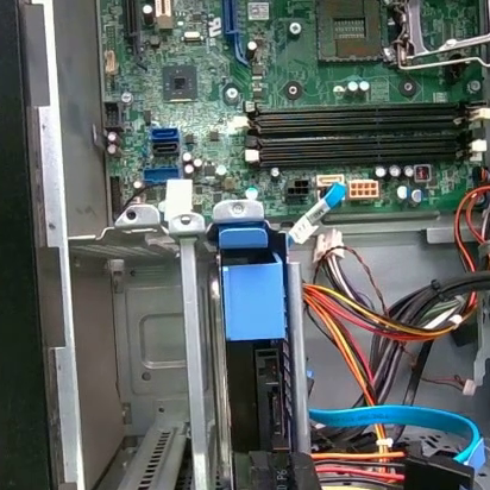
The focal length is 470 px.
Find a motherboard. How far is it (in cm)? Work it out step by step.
Location: (269, 101)
Endpoints: (105, 110), (472, 110)
Apparent size = 472 - 105 = 367 px
Physical size ≈ 22.8 cm
Distance = focal length · physical size / apparent size = 470 · 22.8 / 367 = 29.2 cm
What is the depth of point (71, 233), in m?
0.24
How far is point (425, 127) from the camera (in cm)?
29.9
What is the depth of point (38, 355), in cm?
14.4
